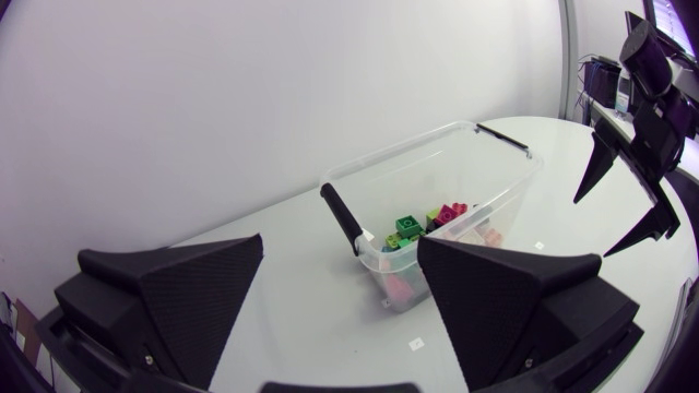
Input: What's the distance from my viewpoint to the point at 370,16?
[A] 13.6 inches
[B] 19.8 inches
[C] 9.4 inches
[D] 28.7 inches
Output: B
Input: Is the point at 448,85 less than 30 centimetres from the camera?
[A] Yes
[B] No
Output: B
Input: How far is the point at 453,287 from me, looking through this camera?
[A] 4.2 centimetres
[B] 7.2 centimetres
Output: B
